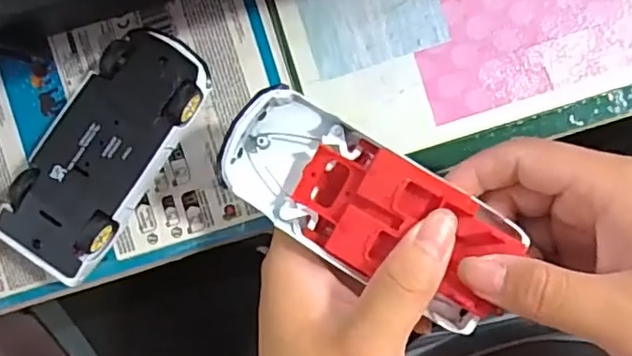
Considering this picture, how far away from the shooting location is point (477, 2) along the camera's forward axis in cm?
30.9

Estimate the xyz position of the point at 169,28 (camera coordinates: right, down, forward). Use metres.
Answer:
(-0.078, -0.080, 0.318)

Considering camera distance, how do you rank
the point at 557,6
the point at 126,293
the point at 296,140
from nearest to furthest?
the point at 296,140 → the point at 557,6 → the point at 126,293

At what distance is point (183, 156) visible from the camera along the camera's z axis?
321 millimetres

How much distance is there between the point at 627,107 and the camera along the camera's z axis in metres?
0.306

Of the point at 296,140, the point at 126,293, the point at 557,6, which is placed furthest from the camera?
the point at 126,293

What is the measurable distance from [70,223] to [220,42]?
12.1cm

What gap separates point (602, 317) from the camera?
213 millimetres

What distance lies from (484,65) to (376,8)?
6.2 cm

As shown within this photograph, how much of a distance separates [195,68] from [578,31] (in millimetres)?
192

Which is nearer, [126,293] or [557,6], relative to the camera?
[557,6]

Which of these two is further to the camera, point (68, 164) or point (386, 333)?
point (68, 164)

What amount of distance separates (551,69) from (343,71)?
10.4cm

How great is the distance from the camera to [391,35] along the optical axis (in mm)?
314

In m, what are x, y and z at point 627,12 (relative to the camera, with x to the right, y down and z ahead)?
(0.154, -0.082, 0.306)

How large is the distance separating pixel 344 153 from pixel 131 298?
255 mm

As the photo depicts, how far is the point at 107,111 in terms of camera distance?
29.2cm

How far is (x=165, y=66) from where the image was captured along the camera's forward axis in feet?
0.976

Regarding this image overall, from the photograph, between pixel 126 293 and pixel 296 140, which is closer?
pixel 296 140

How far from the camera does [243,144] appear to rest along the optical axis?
0.864 ft

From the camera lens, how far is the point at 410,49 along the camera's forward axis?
314 millimetres

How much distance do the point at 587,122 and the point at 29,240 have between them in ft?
0.930

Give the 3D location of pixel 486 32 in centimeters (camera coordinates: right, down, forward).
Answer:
(8.6, -7.4, 31.0)
